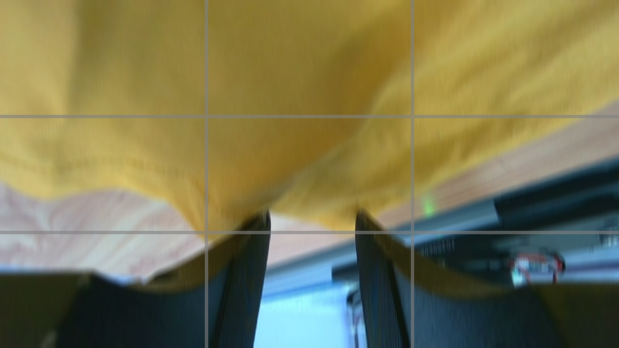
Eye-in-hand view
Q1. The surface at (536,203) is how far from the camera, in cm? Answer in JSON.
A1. {"value_cm": 16}

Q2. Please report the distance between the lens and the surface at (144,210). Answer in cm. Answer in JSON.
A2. {"value_cm": 15}

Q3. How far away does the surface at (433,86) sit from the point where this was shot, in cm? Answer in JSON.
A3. {"value_cm": 9}

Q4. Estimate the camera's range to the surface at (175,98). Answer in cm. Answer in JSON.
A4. {"value_cm": 9}

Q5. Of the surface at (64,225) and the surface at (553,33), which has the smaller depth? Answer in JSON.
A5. {"value": "surface at (553,33)"}

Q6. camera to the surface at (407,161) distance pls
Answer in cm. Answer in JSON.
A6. {"value_cm": 12}

